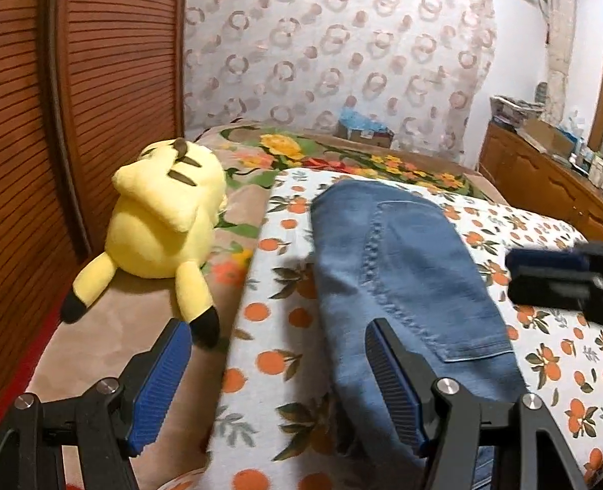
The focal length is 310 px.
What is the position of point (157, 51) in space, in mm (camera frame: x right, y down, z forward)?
(-462, -650, 814)

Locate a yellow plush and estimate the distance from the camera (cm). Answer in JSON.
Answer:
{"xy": [165, 217], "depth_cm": 49.7}

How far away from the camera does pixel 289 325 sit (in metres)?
0.238

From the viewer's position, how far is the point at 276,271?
11.28 inches

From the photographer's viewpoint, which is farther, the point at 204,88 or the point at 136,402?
the point at 204,88

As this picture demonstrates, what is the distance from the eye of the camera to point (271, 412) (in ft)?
0.588

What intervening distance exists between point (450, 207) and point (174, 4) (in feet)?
3.677

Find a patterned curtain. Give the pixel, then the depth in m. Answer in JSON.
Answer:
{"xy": [336, 40], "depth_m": 1.697}

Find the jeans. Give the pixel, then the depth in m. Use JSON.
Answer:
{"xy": [407, 273], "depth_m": 0.220}

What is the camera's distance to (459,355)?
17.2 centimetres

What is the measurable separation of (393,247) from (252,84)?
1.999 metres

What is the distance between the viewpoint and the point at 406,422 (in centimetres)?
7.1

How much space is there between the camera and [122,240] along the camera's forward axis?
19.65 inches

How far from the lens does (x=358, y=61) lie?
1.778 metres

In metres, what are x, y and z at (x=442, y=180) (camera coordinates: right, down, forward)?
(0.645, -0.290, 1.303)

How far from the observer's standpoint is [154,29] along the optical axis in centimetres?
75.0

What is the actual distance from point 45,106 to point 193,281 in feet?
1.585

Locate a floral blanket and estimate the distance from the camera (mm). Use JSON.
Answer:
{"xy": [285, 145], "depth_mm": 1281}

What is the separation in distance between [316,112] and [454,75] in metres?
1.049

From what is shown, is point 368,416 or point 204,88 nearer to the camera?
point 368,416

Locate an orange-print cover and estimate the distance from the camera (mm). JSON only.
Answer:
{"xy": [280, 313], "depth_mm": 247}

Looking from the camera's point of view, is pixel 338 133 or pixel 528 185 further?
pixel 338 133
